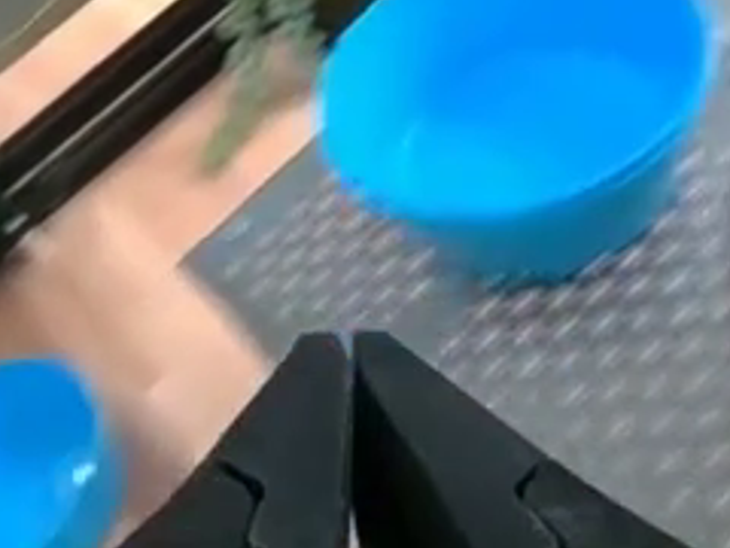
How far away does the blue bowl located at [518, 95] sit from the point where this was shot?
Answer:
35.2 centimetres
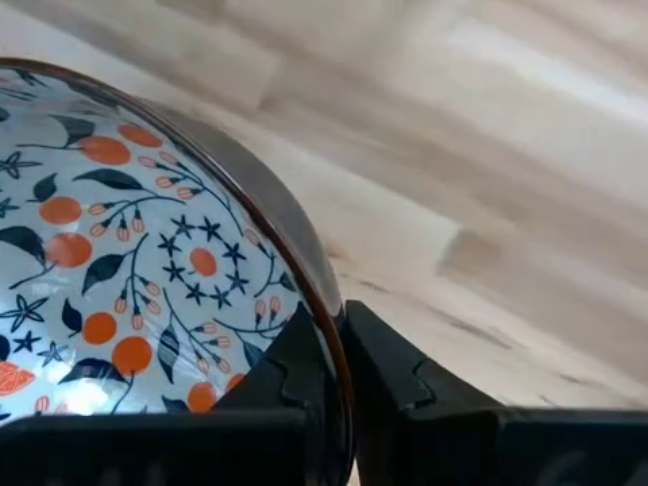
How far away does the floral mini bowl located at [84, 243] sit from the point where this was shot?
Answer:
14.5 centimetres
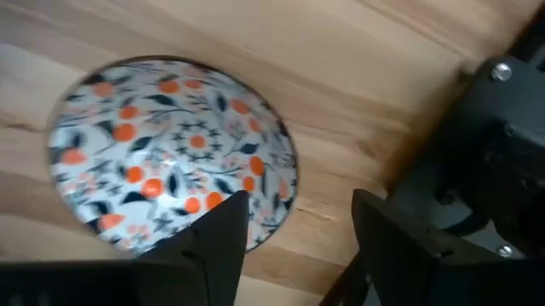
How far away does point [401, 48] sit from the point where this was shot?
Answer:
16.7 centimetres
